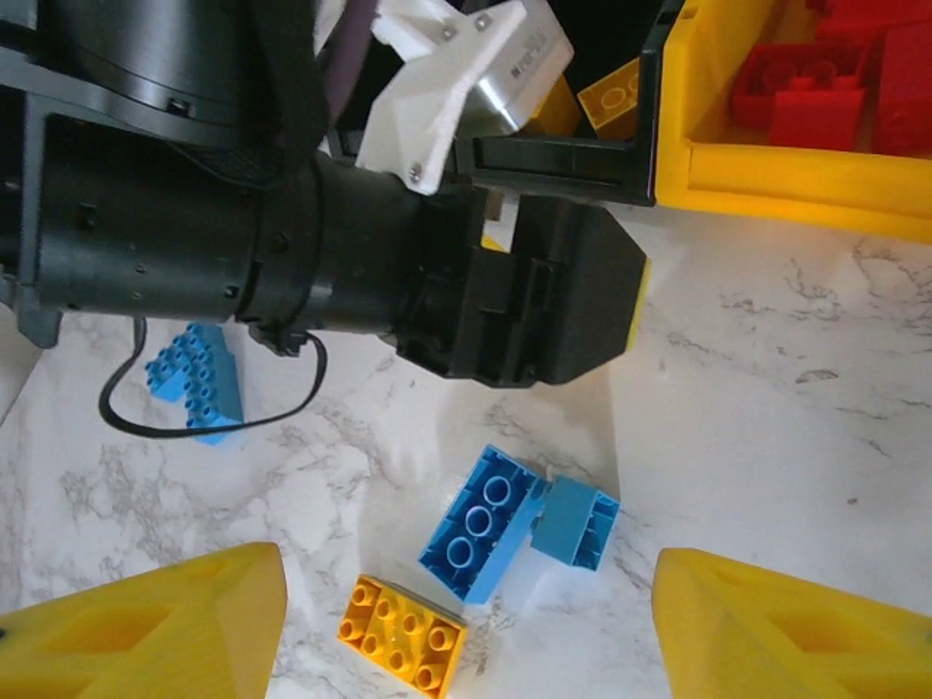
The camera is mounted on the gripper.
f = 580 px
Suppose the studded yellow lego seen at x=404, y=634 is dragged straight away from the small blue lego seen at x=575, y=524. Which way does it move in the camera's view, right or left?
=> left
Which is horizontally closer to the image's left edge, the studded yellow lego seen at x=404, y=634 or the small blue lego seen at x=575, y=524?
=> the studded yellow lego
